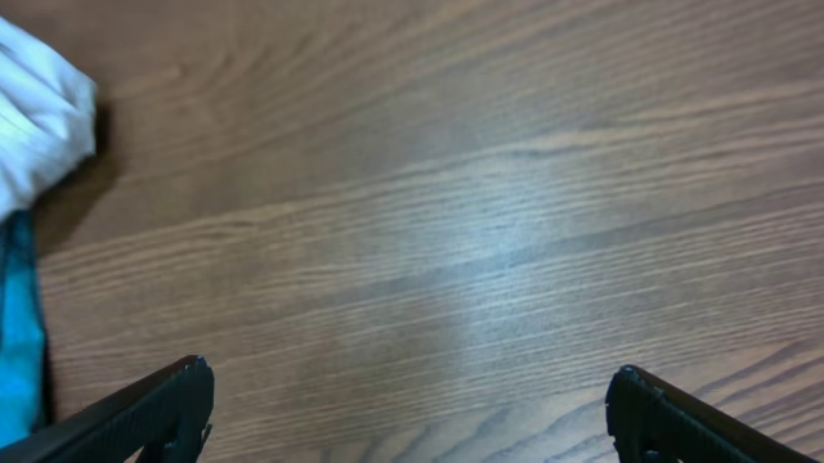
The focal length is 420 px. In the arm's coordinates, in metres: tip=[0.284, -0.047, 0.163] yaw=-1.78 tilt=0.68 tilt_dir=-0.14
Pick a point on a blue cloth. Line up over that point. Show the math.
Blue cloth: at (21, 317)
Where the gripper would land: (427, 346)
Gap right in the image ≈ -0.262 m
Gap up in the image ≈ 0.015 m
Image right, in the arm's axes = (cos(yaw), sin(yaw)) = (cos(-1.78), sin(-1.78)) = (-0.208, -0.978)
Image up, in the arm's axes = (-sin(yaw), cos(yaw)) = (0.978, -0.208)
Move = gap right * image right + gap up * image up = -0.262 * (-0.208, -0.978) + 0.015 * (0.978, -0.208) = (0.069, 0.253) m
Target = tip + move = (0.284, -0.047) + (0.069, 0.253) = (0.353, 0.206) m
Length of the move = sqrt(0.069^2 + 0.253^2) = 0.262 m
Lined up before the move (within 0.02 m)? 0.262 >= 0.02, so no
